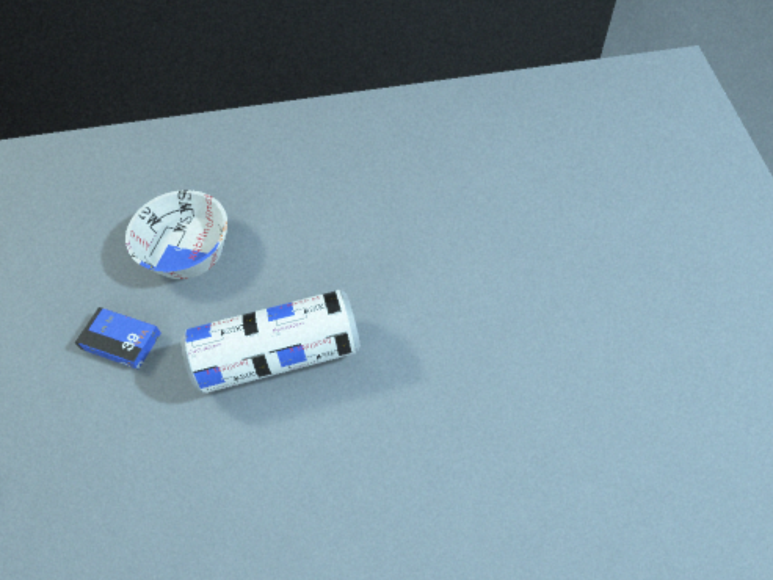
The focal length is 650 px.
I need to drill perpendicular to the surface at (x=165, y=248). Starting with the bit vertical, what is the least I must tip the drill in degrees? 0
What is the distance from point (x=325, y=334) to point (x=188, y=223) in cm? 21
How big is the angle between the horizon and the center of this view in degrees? 56
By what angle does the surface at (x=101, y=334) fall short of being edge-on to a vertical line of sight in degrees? 90
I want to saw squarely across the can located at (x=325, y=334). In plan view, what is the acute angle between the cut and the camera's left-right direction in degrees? 79
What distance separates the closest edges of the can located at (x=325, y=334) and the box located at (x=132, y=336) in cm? 4
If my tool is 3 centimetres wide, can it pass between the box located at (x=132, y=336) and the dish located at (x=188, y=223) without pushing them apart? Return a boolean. true
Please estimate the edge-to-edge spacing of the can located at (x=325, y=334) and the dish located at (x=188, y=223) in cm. 6
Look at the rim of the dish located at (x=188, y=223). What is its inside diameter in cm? 8
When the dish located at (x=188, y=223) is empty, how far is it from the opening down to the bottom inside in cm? 2
